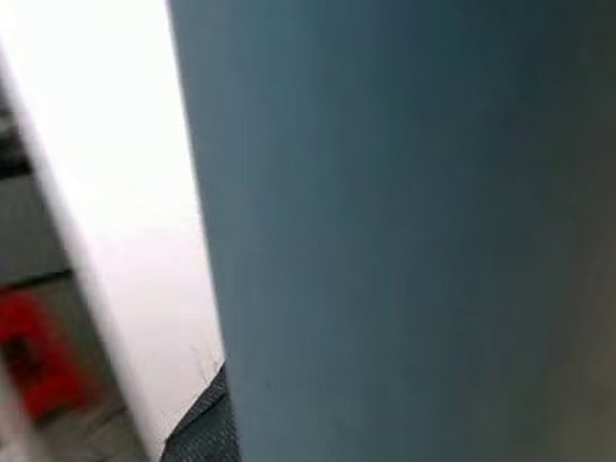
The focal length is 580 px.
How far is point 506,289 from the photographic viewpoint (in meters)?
0.049

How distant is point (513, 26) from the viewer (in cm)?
4.3

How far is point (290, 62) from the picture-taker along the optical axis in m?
0.048

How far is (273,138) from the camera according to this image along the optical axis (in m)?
0.051

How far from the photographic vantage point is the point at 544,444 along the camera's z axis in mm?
53

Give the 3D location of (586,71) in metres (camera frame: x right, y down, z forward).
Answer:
(0.022, -0.012, 0.043)

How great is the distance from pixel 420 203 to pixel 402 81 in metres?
0.010

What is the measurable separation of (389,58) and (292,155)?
12 mm

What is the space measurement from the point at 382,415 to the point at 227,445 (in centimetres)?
2.6

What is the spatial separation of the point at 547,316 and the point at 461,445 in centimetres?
1.6

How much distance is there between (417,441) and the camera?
0.055 meters

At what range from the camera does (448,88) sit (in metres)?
0.044

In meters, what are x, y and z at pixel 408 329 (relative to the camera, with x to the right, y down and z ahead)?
(0.009, 0.009, 0.051)

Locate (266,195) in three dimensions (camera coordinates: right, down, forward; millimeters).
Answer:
(-4, -3, 53)

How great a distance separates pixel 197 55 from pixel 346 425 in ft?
0.125

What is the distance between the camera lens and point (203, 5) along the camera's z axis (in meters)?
0.053

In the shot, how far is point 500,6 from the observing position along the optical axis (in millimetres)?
43
